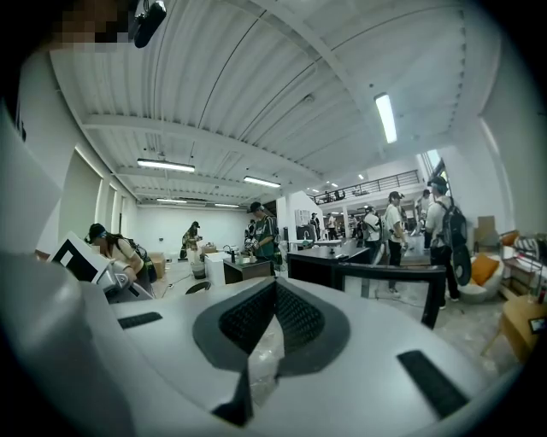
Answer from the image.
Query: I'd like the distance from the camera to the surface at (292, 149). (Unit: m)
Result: Approximately 2.50 m.
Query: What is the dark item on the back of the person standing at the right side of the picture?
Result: It is a backpack.
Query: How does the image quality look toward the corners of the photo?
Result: Dark, with strong fisheye distortion.
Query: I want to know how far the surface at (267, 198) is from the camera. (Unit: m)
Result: Approximately 5.13 m.
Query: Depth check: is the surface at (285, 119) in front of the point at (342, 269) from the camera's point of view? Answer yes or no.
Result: No.
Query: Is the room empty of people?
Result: No, several people are standing or working in the room.
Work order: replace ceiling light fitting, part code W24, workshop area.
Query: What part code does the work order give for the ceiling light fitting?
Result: The part code given is W24.
